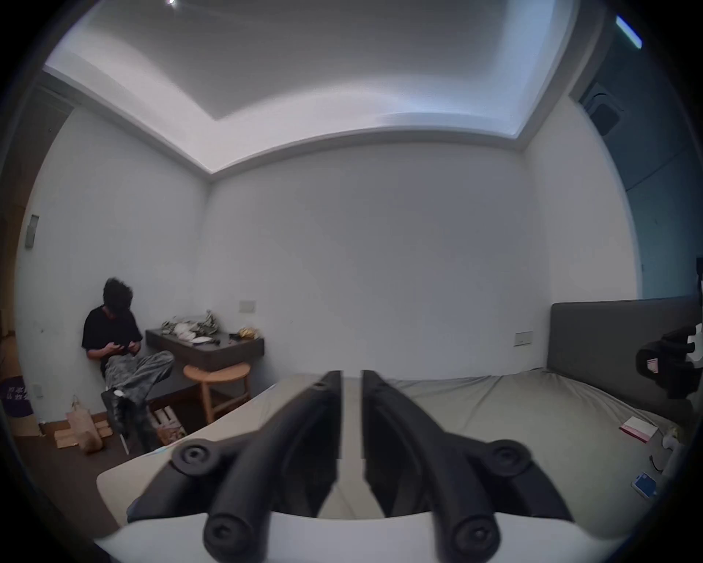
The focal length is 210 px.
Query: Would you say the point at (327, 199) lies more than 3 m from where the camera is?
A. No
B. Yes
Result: A. No
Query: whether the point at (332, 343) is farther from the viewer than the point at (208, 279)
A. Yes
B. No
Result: B. No
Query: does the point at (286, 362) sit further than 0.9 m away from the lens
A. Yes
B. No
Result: A. Yes
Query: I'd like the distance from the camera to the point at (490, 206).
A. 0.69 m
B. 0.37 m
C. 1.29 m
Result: C. 1.29 m
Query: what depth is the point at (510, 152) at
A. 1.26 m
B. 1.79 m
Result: A. 1.26 m
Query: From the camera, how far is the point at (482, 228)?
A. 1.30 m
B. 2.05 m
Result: A. 1.30 m
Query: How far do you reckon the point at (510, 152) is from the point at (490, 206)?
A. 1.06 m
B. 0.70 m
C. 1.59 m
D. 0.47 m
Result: B. 0.70 m
